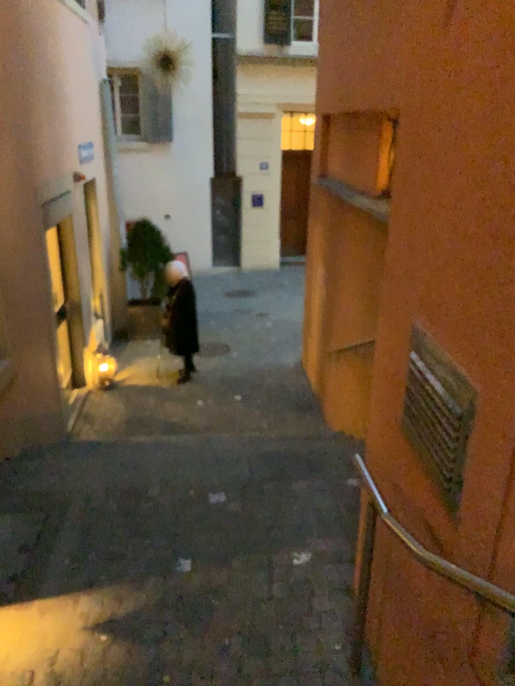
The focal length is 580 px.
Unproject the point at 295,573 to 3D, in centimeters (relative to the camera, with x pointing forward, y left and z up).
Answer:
(281, -19, -116)

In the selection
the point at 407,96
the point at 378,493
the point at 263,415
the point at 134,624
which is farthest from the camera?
the point at 263,415

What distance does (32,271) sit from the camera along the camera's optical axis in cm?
466

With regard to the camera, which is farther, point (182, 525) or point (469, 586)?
point (182, 525)

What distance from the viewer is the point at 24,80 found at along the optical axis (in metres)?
4.53

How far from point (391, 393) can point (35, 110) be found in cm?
411

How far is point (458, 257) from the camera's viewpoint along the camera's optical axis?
56.9 inches

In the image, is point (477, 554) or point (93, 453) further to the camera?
point (93, 453)

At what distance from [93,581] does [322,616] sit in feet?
3.57

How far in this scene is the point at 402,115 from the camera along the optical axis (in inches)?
73.1

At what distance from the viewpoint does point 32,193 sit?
4711 mm

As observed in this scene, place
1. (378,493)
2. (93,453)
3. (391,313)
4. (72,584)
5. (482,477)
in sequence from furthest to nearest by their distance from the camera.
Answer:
1. (93,453)
2. (72,584)
3. (378,493)
4. (391,313)
5. (482,477)

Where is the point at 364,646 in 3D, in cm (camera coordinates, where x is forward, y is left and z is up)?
(224, -42, -120)

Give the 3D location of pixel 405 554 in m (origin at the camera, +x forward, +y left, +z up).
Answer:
(1.89, -0.49, -0.72)

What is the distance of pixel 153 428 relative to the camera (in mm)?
4379

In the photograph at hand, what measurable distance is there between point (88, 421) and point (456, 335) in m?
3.65

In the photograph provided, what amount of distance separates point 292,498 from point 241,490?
1.05 ft

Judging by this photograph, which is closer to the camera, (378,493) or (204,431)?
(378,493)

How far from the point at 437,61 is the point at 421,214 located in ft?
1.38

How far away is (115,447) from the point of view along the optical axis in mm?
4062

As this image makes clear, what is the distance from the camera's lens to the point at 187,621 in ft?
8.24

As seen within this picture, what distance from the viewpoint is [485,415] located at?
129cm

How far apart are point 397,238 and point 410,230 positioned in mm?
162
